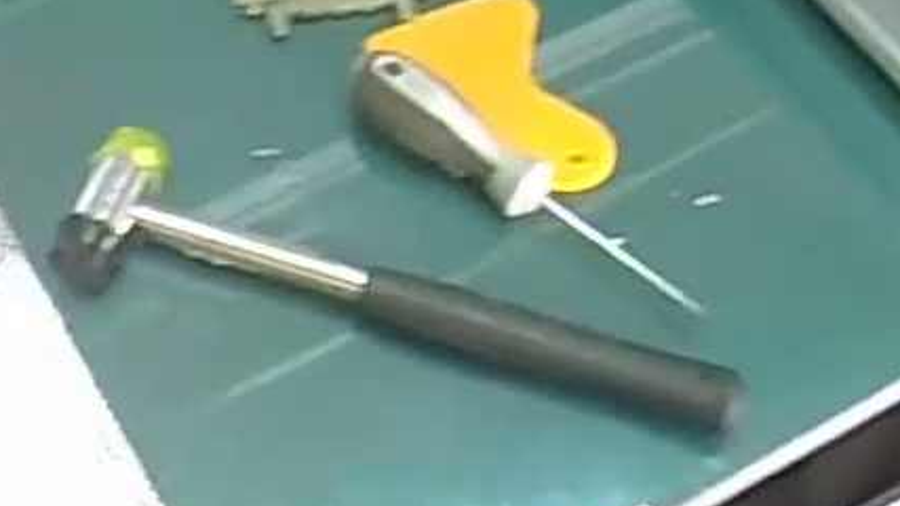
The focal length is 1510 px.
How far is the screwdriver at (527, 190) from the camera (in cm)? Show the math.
Opposite edges: (358, 60), (697, 313)
Real size across the view ≈ 15.5 cm
Size in pixels = sqrt((697 - 358)^2 + (313 - 60)^2) = 423 px
Distance from the camera = focal length * real size / size in pixels = 1510 * 15.5 / 423 = 55.3 cm
